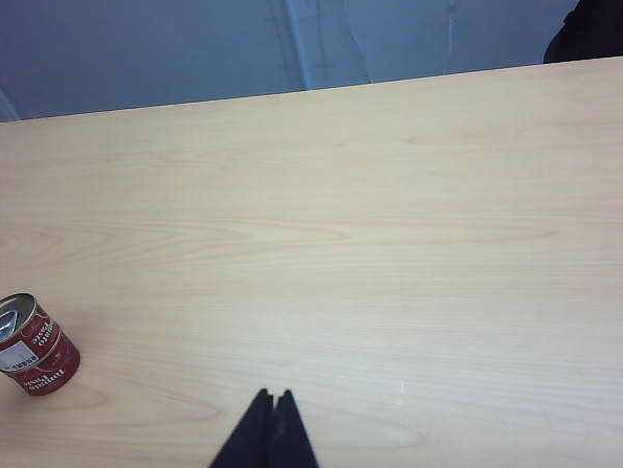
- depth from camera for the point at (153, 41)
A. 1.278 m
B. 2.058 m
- B
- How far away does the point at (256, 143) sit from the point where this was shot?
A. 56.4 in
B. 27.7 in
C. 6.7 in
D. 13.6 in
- B
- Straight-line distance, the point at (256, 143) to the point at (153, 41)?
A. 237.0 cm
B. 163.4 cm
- B
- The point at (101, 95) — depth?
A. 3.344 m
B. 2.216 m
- B
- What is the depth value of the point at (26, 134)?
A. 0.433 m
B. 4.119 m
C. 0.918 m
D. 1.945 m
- C
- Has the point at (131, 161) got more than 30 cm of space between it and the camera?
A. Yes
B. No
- A
